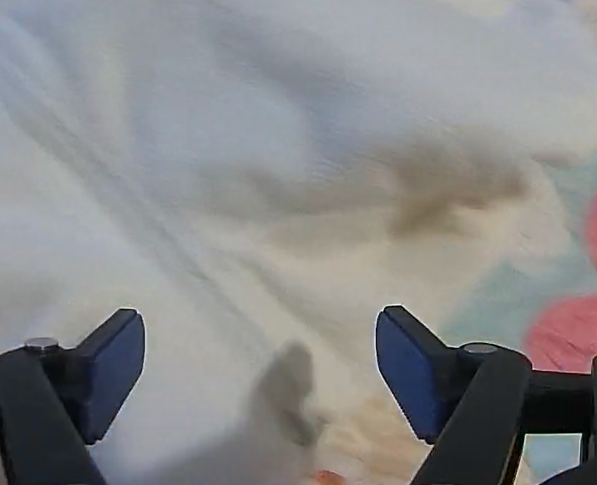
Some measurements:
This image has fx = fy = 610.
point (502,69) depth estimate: 19.7 centimetres
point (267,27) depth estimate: 20.0 centimetres
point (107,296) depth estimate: 20.0 centimetres
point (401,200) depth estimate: 18.9 centimetres
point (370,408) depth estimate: 22.0 centimetres
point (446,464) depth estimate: 6.6 centimetres
